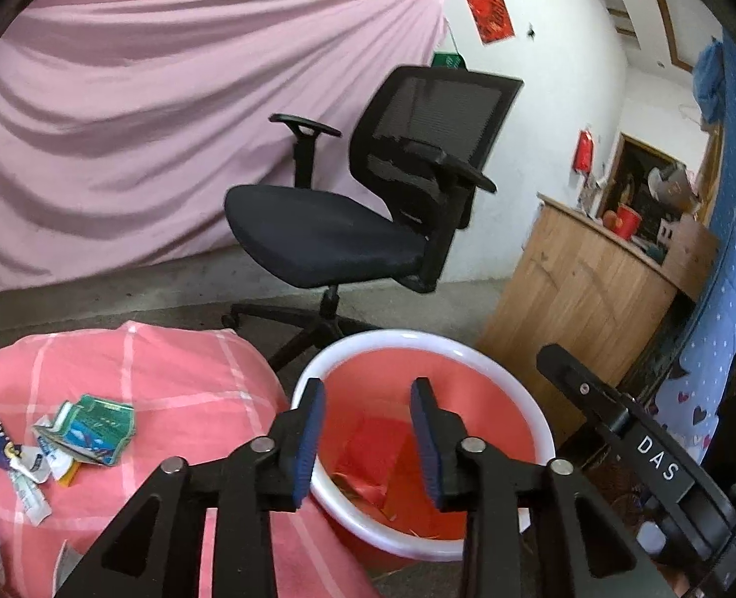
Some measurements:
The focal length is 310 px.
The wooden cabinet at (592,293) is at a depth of 0.558 m.
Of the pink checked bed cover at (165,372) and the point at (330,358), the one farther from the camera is the point at (330,358).
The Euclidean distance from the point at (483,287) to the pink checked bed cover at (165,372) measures 2.030 m.
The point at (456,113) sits 0.643 m from the camera.
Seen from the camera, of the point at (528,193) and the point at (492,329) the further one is the point at (528,193).
